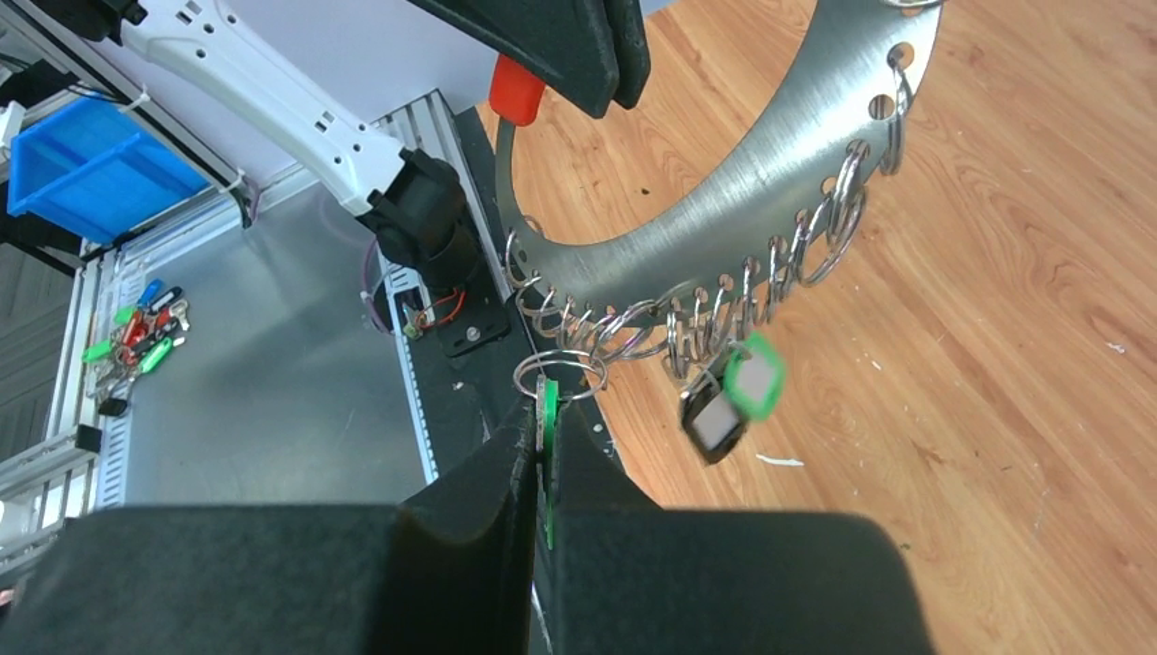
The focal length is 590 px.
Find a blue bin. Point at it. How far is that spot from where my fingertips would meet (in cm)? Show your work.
Where the fingertips would meet: pixel (549, 401), depth ≈ 14.9 cm
Blue bin: pixel (98, 178), depth ≈ 76.4 cm
Ahead = object depth - fingertip depth = 76.4 - 14.9 = 61.5 cm
Right of the fingertips ≈ -61.9 cm
Down from the fingertips ≈ -21.2 cm
Distance = √(ahead² + right² + down²) = √(61.5² + (-61.9)² + (-21.2)²) = 89.8 cm
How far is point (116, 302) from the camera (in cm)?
77.5
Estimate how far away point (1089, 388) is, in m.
0.40
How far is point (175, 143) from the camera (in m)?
0.69
